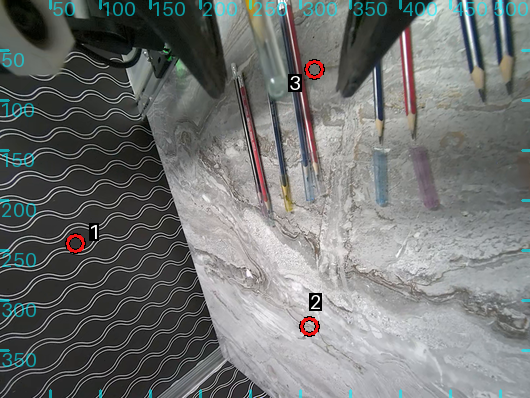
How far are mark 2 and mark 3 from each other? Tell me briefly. Looks like 32.2 cm.
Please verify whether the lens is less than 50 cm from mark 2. yes
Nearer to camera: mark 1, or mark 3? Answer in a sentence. Pretty sure it's mark 3.
